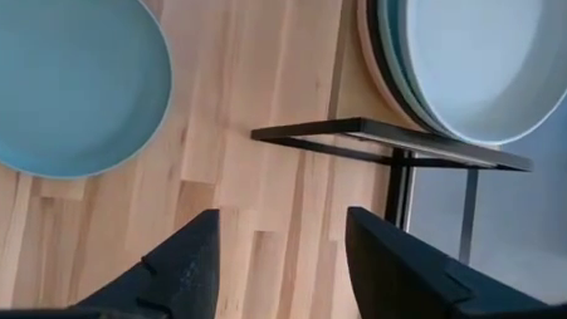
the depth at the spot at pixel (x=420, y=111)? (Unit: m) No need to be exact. Depth: 0.30 meters.
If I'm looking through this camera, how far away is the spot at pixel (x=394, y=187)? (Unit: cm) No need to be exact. Its depth is about 54 centimeters.
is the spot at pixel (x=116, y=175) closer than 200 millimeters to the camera no
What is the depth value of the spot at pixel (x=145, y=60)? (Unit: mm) Roughly 379 millimeters from the viewpoint.
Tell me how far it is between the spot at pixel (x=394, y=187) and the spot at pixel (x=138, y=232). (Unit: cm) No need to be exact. About 32 centimeters.
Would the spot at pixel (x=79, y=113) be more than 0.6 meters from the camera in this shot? no
